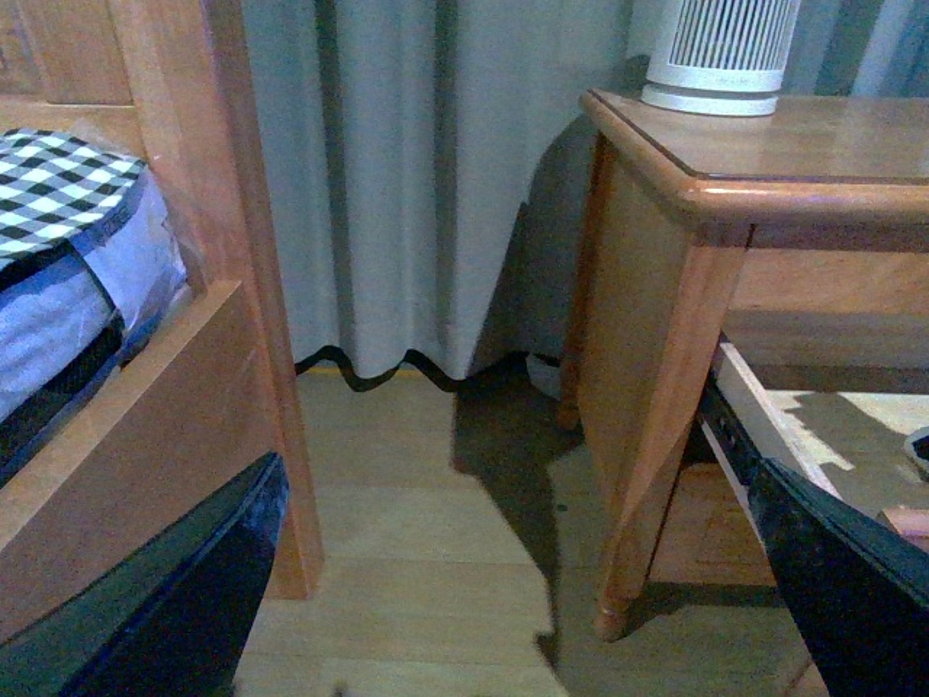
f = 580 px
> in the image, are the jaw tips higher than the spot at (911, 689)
Yes.
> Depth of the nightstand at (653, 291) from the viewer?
Roughly 440 millimeters.
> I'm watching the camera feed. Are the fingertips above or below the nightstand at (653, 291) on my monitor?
Below.
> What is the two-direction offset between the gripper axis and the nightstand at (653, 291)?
136 millimeters right, 108 millimeters down.
